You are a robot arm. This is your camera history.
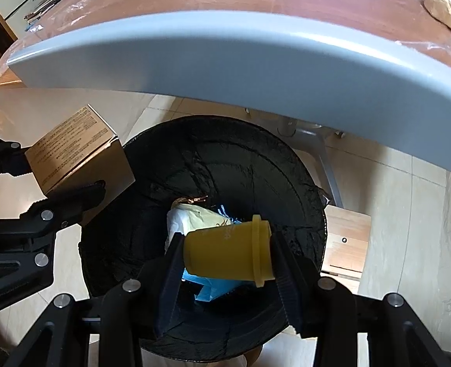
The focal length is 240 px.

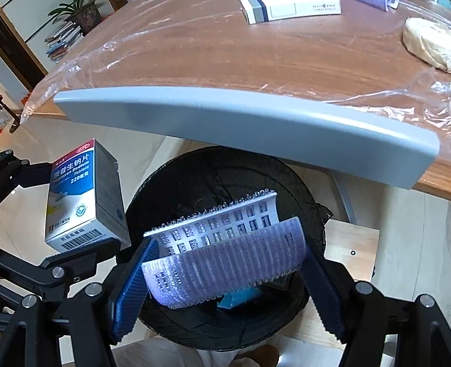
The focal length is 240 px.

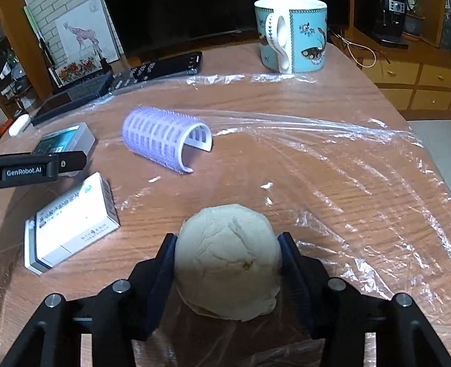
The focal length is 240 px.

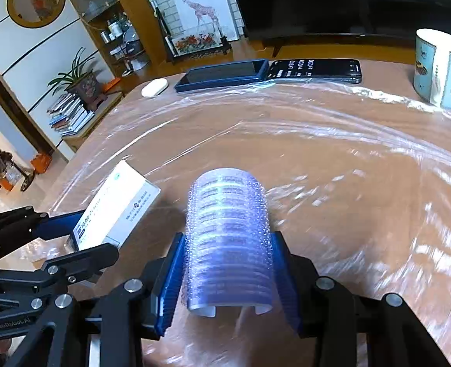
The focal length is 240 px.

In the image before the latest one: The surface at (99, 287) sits 13.7 centimetres from the camera.
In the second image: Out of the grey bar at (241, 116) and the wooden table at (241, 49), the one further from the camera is the wooden table.
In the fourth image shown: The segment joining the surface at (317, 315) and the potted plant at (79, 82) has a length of 188.8 centimetres.
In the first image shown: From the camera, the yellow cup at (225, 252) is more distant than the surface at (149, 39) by 3.6 centimetres.
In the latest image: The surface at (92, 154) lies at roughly 38.7 centimetres from the camera.
